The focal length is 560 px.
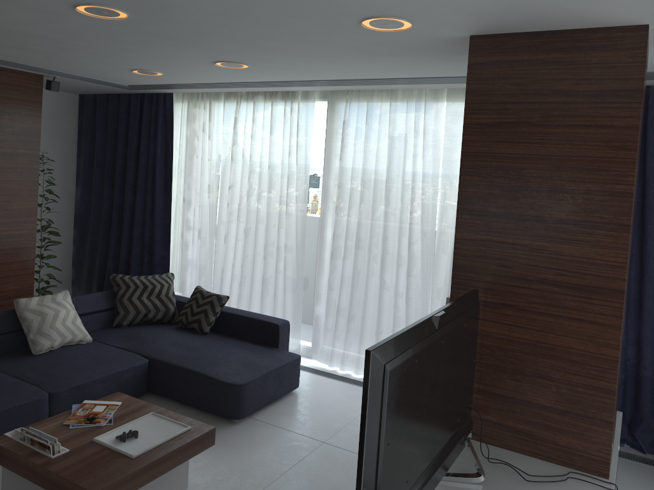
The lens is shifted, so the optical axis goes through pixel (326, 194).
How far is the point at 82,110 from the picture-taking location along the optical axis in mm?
6893

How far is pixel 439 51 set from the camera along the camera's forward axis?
329 cm

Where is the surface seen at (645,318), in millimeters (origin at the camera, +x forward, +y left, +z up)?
(3900, -2201, -854)

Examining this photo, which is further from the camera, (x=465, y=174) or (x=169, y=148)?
(x=169, y=148)

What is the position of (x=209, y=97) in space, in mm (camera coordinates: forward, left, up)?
(5961, 1245, 1030)

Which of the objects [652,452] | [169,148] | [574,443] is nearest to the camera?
[574,443]

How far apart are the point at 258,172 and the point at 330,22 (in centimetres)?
306

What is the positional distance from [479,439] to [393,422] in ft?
4.24

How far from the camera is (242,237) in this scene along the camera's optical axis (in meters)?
5.81

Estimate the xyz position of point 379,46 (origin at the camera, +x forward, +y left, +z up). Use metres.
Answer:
(3.24, -0.30, 0.85)

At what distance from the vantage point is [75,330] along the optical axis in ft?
14.5

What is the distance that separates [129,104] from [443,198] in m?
3.88

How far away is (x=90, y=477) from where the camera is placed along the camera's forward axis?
259cm

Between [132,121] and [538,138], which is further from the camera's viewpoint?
[132,121]

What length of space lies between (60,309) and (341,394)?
2.33m

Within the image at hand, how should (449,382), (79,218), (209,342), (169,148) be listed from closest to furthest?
(449,382), (209,342), (169,148), (79,218)

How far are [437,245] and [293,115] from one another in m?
1.85

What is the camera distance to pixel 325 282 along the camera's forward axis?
526 cm

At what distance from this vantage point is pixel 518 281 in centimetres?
275

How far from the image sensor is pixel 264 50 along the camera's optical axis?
3.58m

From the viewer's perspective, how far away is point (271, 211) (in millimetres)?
5572

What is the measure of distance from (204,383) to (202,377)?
0.15ft
